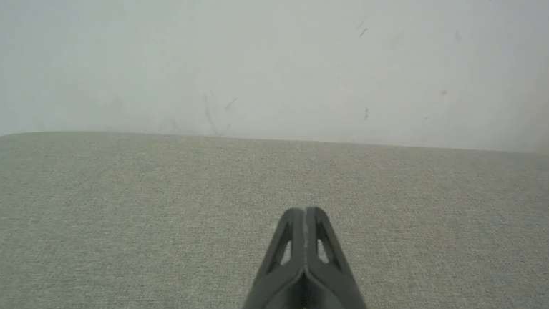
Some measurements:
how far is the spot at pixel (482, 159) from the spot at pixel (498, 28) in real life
23.1 centimeters
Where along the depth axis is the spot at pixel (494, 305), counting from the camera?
22.9 centimeters
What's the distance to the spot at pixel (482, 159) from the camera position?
42.3 centimeters
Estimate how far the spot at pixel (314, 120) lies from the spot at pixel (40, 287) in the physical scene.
44.4 centimeters
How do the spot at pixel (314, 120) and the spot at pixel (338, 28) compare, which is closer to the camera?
the spot at pixel (338, 28)
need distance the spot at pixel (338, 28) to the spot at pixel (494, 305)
42.1 centimeters
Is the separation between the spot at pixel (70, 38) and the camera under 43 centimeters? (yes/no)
no
